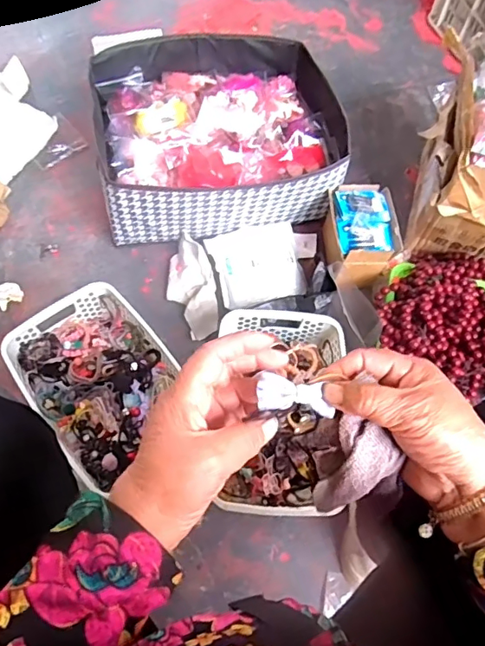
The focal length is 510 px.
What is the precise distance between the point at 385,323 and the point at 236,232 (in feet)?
1.06

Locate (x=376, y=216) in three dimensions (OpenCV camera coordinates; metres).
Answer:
(0.229, -0.183, 0.871)

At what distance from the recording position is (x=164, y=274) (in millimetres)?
930

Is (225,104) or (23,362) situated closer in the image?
(23,362)

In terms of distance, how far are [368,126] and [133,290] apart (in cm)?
65.2

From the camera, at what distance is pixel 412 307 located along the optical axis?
2.627ft

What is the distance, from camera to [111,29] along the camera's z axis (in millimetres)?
1262

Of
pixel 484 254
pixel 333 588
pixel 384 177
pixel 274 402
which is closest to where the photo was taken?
pixel 274 402

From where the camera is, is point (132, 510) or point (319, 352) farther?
point (319, 352)

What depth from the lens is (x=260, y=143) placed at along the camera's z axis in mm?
896

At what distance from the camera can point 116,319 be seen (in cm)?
83.9

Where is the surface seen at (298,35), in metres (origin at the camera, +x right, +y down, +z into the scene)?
(0.137, -0.705, 1.251)

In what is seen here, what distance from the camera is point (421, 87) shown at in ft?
4.01

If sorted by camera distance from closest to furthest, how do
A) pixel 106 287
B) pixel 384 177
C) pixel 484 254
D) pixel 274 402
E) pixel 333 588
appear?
pixel 274 402, pixel 333 588, pixel 106 287, pixel 484 254, pixel 384 177

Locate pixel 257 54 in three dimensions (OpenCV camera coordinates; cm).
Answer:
(2.9, -51.2, 97.2)

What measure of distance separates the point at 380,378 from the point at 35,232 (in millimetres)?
808

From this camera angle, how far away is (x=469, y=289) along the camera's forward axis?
2.785 feet

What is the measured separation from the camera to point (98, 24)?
1.28 meters

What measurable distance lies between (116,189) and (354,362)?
57.3cm

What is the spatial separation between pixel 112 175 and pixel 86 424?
1.333ft

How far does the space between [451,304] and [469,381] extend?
124mm

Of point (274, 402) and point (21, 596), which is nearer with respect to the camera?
point (21, 596)

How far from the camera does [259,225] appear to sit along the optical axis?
0.95 m
